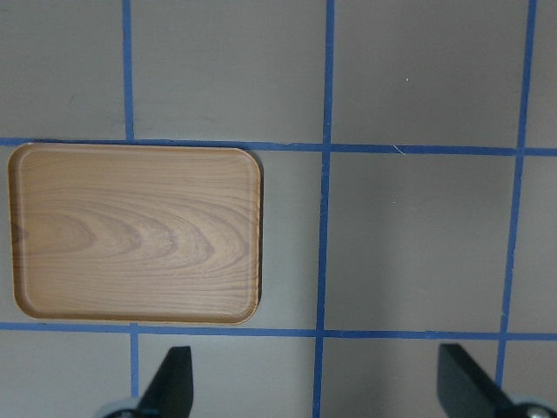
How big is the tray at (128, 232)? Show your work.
Physical span ≈ 31.1 cm
Edge pixels: (11, 229), (259, 237)
Span in pixels = √((259 − 11)² + (237 − 229)²) = 248 px
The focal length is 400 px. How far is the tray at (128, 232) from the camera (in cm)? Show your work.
Depth = focal length × physical span / span in pixels = 400 × 31.1 / 248 = 50.2 cm
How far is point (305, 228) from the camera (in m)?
0.513
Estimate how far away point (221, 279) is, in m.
0.518
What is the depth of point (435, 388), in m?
0.540
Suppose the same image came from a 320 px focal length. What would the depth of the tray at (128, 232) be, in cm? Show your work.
Depth = focal length × physical span / span in pixels = 320 × 31.1 / 248 = 40.1 cm
